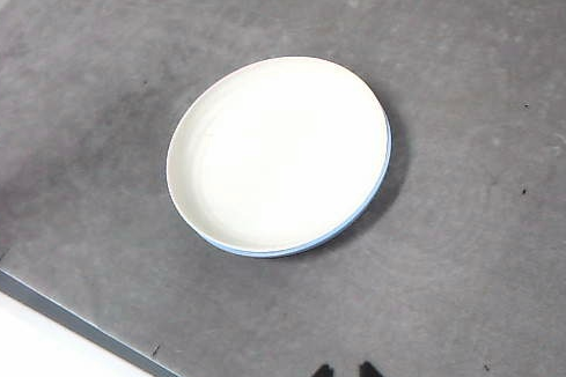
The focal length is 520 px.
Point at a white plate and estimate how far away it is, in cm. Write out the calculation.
Location: (279, 150)
Edge pixels: (200, 234), (357, 77)
Size in pixels = √((357 − 200)² + (234 − 77)²) = 222 px
Physical size ≈ 19.9 cm
Depth = focal length × physical size ÷ size in pixels = 520 × 19.9 ÷ 222 = 46.6 cm
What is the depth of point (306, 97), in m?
0.503
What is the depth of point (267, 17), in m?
0.589
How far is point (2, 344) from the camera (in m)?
0.480
